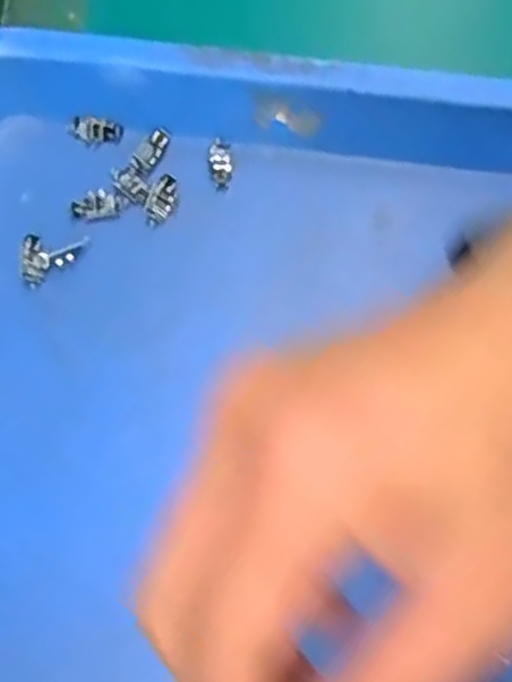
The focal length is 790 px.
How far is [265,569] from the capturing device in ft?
0.485

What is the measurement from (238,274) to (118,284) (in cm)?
5.6

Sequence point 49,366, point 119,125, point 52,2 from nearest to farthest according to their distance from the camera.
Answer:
point 49,366 → point 119,125 → point 52,2

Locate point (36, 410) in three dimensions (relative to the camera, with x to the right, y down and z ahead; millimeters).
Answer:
(-97, 32, 367)

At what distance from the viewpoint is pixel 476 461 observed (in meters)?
0.153

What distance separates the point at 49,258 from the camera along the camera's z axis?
1.273 feet

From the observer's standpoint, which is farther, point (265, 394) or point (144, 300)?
point (144, 300)

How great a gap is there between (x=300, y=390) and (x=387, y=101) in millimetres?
252

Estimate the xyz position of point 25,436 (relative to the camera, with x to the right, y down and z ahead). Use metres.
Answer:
(-0.101, 0.043, 0.363)

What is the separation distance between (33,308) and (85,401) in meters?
0.050

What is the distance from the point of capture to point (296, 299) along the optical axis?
385 mm

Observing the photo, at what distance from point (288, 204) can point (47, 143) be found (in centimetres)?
12.6

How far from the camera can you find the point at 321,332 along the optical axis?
379 millimetres

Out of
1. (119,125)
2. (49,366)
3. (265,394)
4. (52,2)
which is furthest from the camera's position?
(52,2)

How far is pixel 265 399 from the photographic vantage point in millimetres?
165

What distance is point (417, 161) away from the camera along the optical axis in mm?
394

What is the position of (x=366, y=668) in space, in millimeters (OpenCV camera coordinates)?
(23, 69, 160)

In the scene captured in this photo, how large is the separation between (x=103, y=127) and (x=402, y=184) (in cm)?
15.2

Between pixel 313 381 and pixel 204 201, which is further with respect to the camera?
pixel 204 201

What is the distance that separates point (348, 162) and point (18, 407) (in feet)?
0.641

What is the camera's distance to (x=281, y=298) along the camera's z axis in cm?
38.6

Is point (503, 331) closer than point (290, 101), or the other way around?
point (503, 331)

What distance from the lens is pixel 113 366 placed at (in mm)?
376
